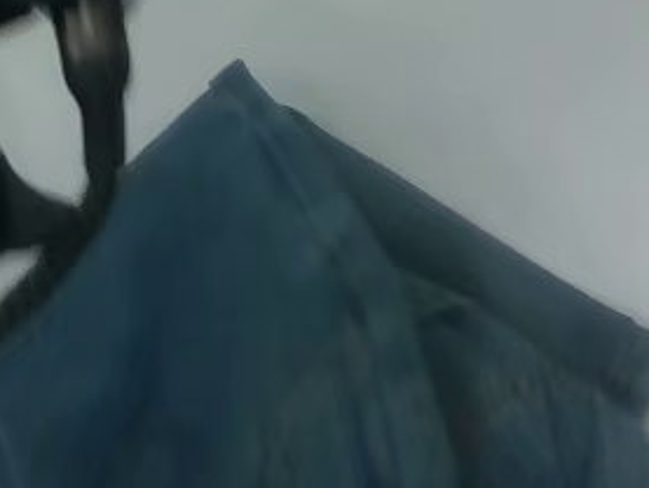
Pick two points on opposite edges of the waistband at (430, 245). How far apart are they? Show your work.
Real size ~ 3.1 cm
Edge pixels: (414, 271), (452, 212)
Size in the image = sqrt((452 - 414)**2 + (271 - 212)**2) = 70 px
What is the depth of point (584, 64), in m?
0.60
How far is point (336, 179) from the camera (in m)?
0.62
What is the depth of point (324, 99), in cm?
64.2
